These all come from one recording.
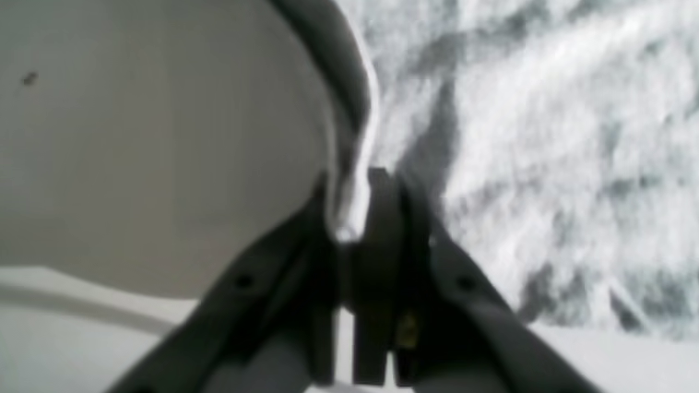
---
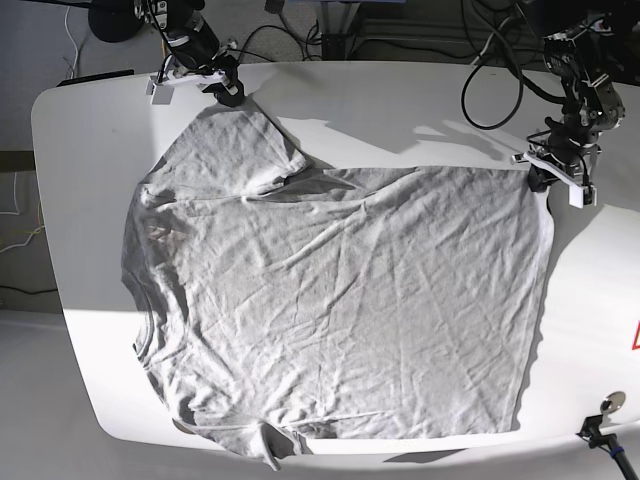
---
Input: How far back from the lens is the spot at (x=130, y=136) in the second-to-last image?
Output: 0.112 metres
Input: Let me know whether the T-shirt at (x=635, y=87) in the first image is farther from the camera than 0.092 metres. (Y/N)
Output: Y
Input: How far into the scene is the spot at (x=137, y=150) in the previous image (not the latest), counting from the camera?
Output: 0.112 metres
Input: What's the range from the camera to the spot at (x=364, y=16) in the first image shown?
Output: 0.125 metres
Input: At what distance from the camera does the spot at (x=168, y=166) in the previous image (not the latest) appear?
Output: 0.112 metres
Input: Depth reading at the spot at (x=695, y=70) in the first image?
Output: 0.144 metres
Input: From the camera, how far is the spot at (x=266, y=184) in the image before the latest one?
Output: 0.115 metres
